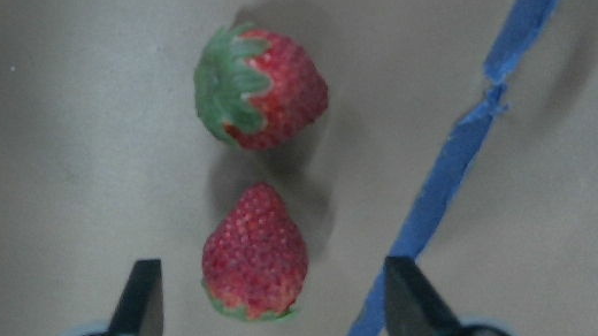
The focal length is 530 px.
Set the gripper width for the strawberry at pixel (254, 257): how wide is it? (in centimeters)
around 3.0 cm
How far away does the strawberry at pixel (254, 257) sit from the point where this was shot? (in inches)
around 5.9 in
